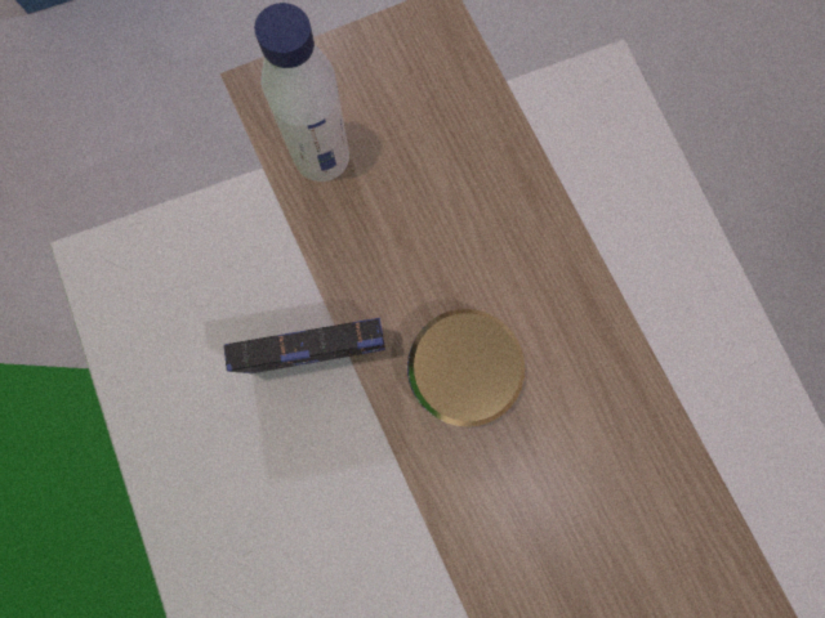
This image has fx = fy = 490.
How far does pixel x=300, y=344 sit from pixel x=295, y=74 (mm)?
164 millimetres
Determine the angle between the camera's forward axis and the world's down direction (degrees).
9 degrees
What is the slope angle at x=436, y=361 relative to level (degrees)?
0 degrees
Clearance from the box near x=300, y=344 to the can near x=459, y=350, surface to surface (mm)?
18 millimetres
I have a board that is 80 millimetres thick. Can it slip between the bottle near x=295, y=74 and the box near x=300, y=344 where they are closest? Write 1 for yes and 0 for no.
1
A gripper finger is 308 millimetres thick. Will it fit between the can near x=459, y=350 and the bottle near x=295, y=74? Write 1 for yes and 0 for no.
0
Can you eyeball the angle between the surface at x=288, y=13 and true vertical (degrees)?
90 degrees
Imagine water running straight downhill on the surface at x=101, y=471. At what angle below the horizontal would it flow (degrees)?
90 degrees
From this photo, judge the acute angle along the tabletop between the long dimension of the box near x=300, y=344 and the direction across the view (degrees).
10 degrees
